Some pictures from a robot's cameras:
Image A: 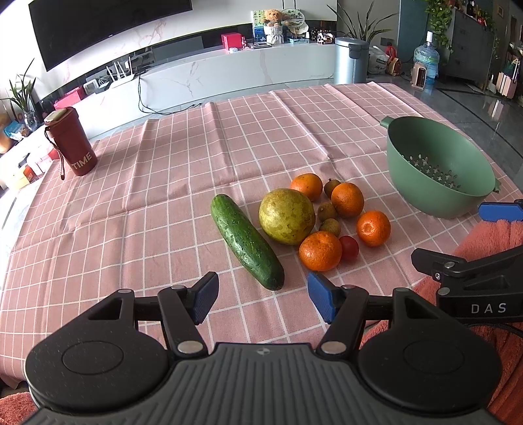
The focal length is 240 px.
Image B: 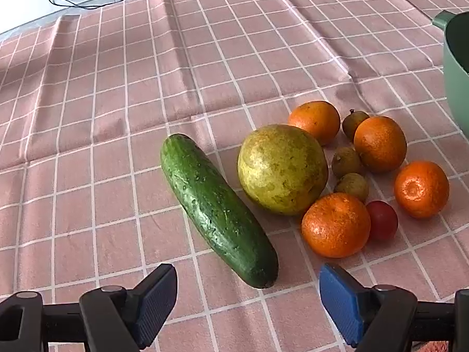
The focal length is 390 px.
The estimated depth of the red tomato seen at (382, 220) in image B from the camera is 27 cm.
